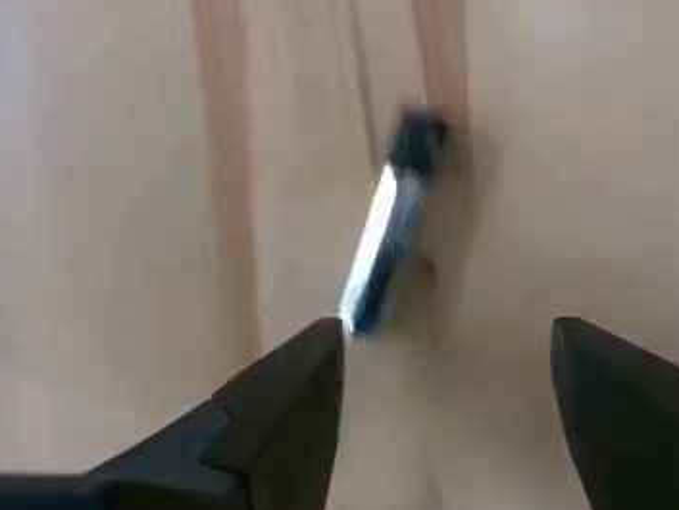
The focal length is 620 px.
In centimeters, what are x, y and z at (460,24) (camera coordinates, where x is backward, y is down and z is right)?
(-11.0, -4.2, 2.2)

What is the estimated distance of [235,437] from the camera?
0.215 feet

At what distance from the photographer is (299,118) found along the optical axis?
0.378 feet

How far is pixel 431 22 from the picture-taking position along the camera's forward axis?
11.0 cm

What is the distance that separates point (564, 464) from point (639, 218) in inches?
1.84

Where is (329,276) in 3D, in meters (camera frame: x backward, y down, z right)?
(-0.116, 0.004, -0.001)

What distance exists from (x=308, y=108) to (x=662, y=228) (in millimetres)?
67

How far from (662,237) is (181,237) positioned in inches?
3.46

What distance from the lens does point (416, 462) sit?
0.115m

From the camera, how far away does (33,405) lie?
12.6 cm

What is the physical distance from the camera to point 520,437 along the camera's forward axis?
112 millimetres

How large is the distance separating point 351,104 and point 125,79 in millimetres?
43

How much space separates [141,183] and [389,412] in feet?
0.207

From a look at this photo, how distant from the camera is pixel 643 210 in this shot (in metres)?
0.106

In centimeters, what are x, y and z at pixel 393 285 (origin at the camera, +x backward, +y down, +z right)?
(-11.4, 0.6, 1.0)

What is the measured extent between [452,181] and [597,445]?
50 mm

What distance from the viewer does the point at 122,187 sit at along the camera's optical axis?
4.77 inches

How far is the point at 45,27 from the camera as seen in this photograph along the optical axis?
12.2 cm
